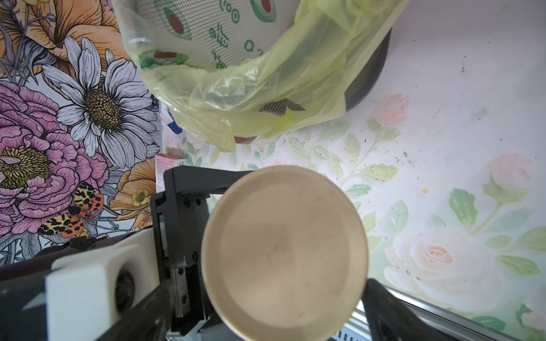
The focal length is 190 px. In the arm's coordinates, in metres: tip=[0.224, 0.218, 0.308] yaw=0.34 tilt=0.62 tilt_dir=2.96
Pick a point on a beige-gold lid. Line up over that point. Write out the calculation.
Beige-gold lid: at (285, 247)
Spot straight below the gripper: (269, 287)
Error right in the picture ≈ 0.005 m
Error up in the picture ≈ 0.018 m
Picture right, in the arm's axes = (cos(yaw), sin(yaw)) = (cos(0.34), sin(0.34)) = (0.943, 0.333)
Picture up, in the arm's axes = (-sin(yaw), cos(yaw)) = (-0.333, 0.943)
Move = error right × picture right + error up × picture up = 0.005 × (0.943, 0.333) + 0.018 × (-0.333, 0.943) = (-0.001, 0.019) m
New position = tip + move = (0.224, 0.218) + (-0.001, 0.019) = (0.223, 0.237) m
Length of the move = √((-0.001)² + 0.019²) = 0.019 m
Lined up before moving (within 0.02 m)? 0.019 < 0.02, so yes
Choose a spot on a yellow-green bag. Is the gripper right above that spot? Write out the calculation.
Yellow-green bag: at (293, 83)
Spot straight below the gripper: (269, 287)
Error right in the picture ≈ -0.007 m (measured in the arm's xy plane; from this camera angle, the point appears right of the landing spot)
Error up in the picture ≈ 0.098 m
Picture right, in the arm's axes = (cos(yaw), sin(yaw)) = (cos(0.34), sin(0.34)) = (0.943, 0.333)
Picture up, in the arm's axes = (-sin(yaw), cos(yaw)) = (-0.333, 0.943)
Move = error right × picture right + error up × picture up = -0.007 × (0.943, 0.333) + 0.098 × (-0.333, 0.943) = (-0.039, 0.090) m
New position = tip + move = (0.224, 0.218) + (-0.039, 0.090) = (0.185, 0.308) m
Length of the move = √((-0.039)² + 0.090²) = 0.098 m
Lined up (within 0.02 m)? 0.098 ≥ 0.02, so no
